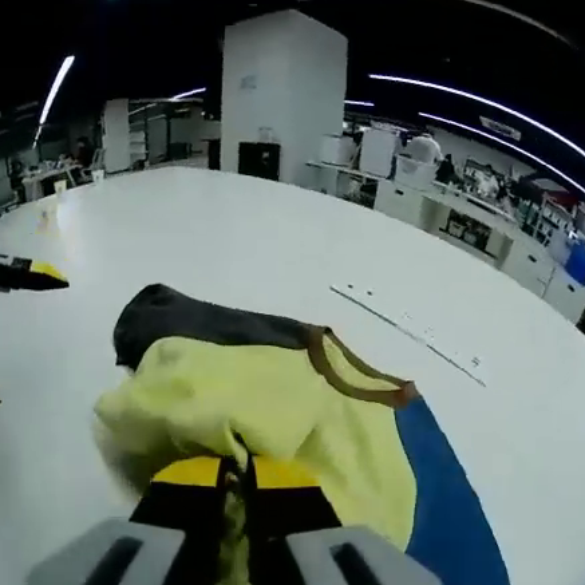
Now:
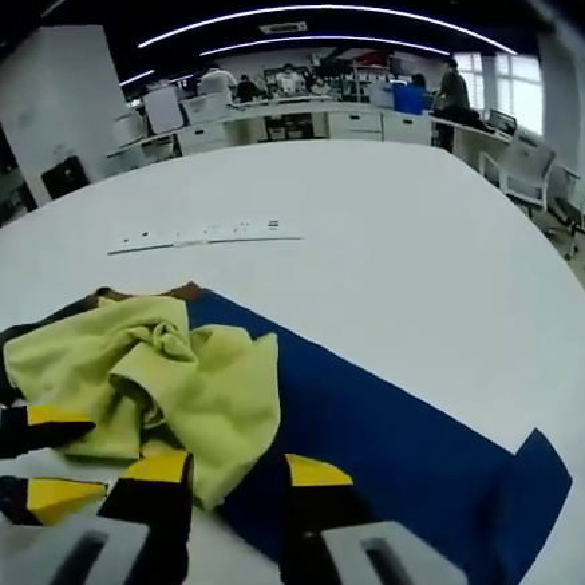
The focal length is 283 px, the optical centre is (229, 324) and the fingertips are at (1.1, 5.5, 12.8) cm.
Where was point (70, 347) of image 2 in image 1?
[300, 384]
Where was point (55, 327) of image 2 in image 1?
[286, 354]
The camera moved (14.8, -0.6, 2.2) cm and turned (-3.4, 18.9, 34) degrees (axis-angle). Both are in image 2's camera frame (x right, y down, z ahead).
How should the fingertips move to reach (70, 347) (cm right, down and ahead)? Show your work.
Same point in image 1: (300, 384)
Lens distortion: too large to triangulate
Depth ≈ 22.2 cm
Right of the camera ≈ -14.1 cm
Down from the camera ≈ 2.0 cm
From the fingertips = (right, down, depth) - fingertips = (-14.1, 2.0, 22.2) - (1.1, 5.5, 12.8) = (-15.2, -3.5, 9.4) cm
Would closing now pinch that exact spot? no
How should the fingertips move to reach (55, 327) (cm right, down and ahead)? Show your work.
Same point in image 1: (286, 354)
Lens distortion: too large to triangulate
Depth ≈ 24.0 cm
Right of the camera ≈ -17.1 cm
Down from the camera ≈ 0.2 cm
From the fingertips = (right, down, depth) - fingertips = (-17.1, 0.2, 24.0) - (1.1, 5.5, 12.8) = (-18.2, -5.3, 11.2) cm
Would closing now pinch that exact spot? no
